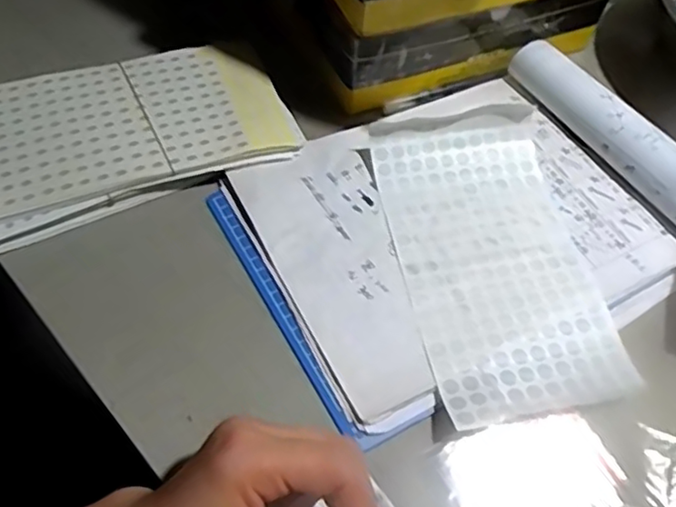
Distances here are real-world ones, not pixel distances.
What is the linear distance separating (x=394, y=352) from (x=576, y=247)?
15.4 centimetres

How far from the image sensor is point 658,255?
42.4 cm

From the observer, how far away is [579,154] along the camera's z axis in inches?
18.77

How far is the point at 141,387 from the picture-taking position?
14.03 inches

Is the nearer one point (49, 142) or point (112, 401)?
point (112, 401)

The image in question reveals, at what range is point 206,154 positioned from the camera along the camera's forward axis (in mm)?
432

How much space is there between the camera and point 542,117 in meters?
0.495

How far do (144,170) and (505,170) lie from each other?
0.853 ft

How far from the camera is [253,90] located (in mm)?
470

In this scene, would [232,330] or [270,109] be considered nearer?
[232,330]

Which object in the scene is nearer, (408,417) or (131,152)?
(408,417)

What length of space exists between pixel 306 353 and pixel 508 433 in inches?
4.98

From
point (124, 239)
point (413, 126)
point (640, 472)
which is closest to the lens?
point (640, 472)

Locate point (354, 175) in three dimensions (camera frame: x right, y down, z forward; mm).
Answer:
(12, -57, 453)

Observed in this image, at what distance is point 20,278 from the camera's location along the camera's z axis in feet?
1.286

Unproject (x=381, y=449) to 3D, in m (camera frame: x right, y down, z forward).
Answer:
(0.024, 0.111, 0.350)

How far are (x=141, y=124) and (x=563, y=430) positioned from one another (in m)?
0.345

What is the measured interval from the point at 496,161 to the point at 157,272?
0.842 ft

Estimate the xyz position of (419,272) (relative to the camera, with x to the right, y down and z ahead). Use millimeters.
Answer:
(54, 12, 410)

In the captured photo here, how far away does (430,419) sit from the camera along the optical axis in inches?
14.24

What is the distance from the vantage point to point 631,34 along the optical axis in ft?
1.926

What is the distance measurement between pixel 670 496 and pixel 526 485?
3.19 inches

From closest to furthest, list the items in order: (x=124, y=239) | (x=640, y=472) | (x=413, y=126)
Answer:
(x=640, y=472) < (x=124, y=239) < (x=413, y=126)
